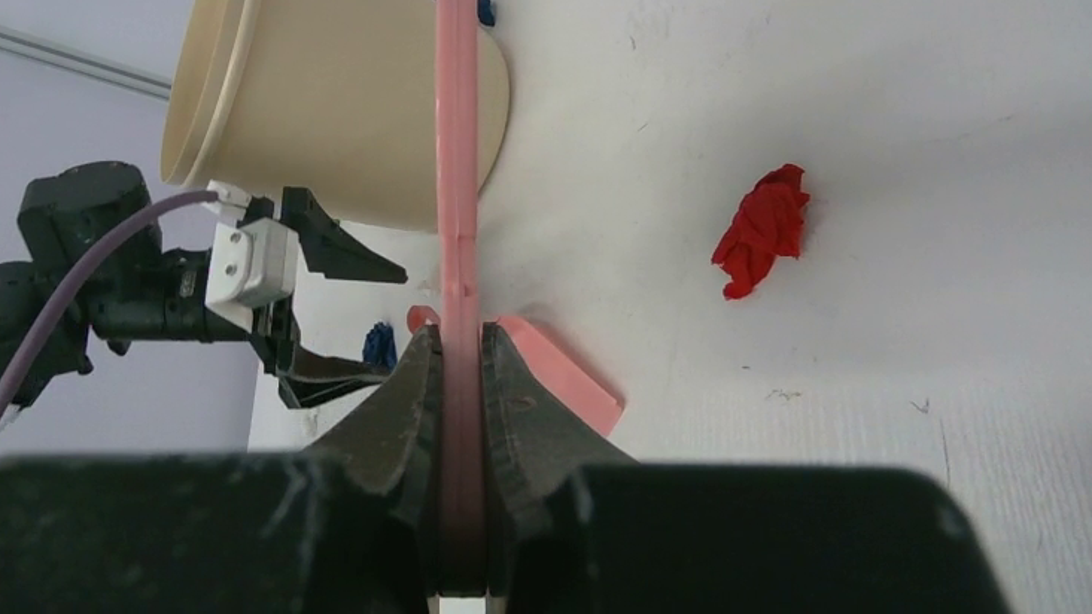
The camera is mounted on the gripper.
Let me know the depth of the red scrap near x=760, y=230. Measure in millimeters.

316 millimeters

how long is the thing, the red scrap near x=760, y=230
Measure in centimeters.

7.5 centimeters

